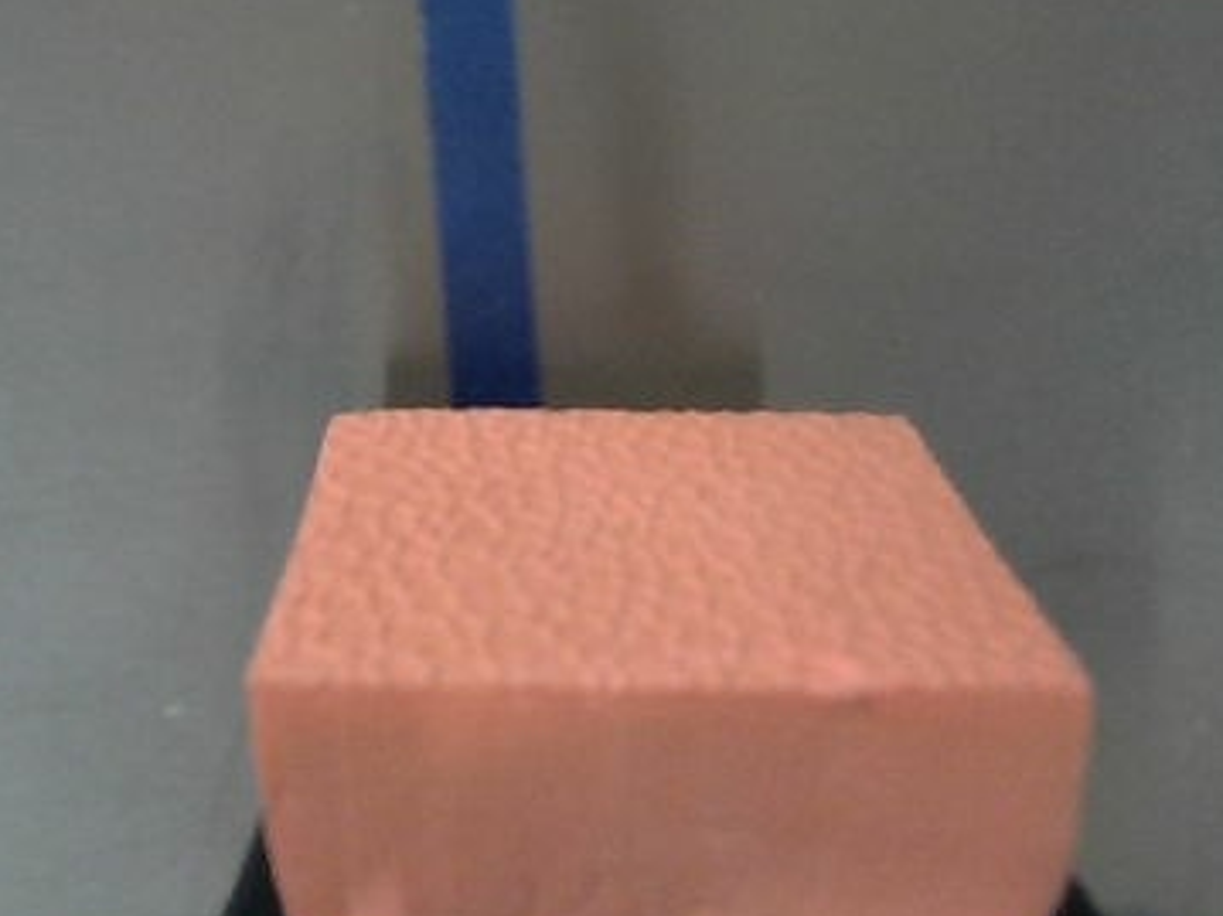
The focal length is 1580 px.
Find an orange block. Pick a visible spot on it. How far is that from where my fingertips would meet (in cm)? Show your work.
Where the fingertips would meet: pixel (629, 830), depth ≈ 16.0 cm
Orange block: pixel (676, 723), depth ≈ 11.6 cm
Forward = object depth - fingertip depth = 11.6 - 16.0 = -4.4 cm
Right of the fingertips ≈ 0.0 cm
Down from the fingertips ≈ -2.4 cm
Total distance = sqrt(forward^2 + right^2 + down^2) = sqrt((-4.4)^2 + 0.0^2 + (-2.4)^2) = 5.0 cm
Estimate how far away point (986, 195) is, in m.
0.178
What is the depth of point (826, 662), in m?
0.118
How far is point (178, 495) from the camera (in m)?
0.182
